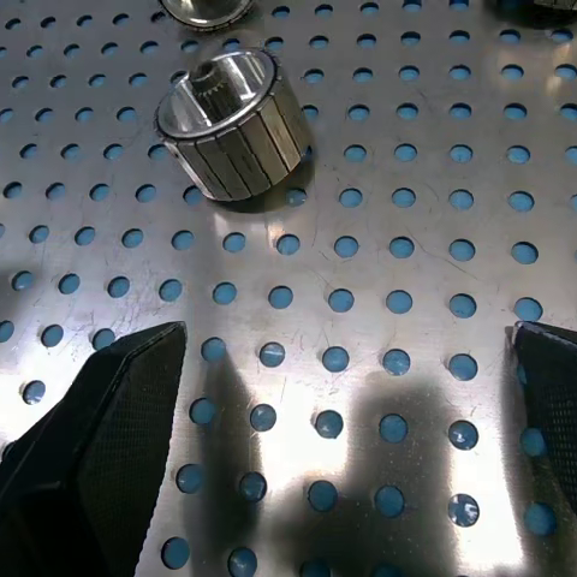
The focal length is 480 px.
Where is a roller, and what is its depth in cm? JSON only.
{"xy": [233, 122], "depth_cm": 11.4}
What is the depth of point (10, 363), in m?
0.13
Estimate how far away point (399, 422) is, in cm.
10.4
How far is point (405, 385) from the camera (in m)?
0.11
